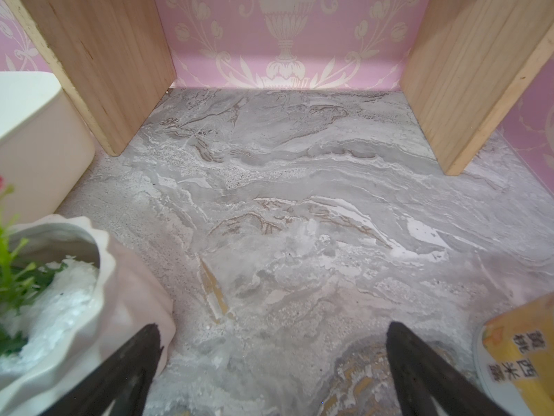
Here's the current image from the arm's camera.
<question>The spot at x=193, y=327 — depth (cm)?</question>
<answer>16.5</answer>
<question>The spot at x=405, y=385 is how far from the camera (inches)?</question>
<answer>3.6</answer>
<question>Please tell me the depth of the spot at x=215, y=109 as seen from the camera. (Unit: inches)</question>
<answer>13.2</answer>
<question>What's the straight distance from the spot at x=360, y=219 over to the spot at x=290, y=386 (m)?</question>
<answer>0.138</answer>
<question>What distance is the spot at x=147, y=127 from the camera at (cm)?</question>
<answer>30.8</answer>
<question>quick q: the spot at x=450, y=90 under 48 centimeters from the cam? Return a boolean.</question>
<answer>True</answer>
